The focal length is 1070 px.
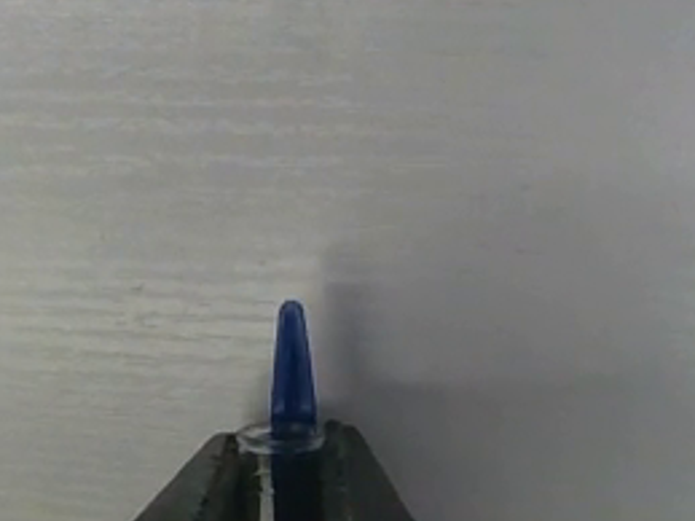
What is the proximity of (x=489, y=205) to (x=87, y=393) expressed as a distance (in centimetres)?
6.6

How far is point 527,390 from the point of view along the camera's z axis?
141 millimetres

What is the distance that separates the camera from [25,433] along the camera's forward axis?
16.0cm

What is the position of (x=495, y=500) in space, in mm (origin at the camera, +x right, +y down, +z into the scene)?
(20, 33, 147)

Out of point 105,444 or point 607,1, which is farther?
point 105,444

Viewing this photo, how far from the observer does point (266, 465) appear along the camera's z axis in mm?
132

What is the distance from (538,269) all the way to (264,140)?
0.128 ft

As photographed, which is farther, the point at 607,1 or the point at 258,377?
the point at 258,377

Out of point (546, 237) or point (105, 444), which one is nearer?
point (546, 237)

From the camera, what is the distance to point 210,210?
14.4 centimetres

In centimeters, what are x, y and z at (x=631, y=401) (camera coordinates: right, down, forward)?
(3.7, 1.8, 13.8)

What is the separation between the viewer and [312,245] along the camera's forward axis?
14.2 cm

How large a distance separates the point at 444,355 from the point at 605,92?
1.56 inches

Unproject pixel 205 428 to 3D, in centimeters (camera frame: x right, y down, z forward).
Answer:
(-2.1, 2.4, 15.3)

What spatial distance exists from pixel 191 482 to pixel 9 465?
0.194ft

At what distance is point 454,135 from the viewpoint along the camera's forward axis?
13.4 cm

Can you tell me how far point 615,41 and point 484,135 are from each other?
0.062 feet

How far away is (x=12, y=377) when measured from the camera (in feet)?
0.52

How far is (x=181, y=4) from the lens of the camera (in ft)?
0.45

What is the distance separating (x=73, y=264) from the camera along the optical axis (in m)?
0.15

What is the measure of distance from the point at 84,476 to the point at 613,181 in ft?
0.29
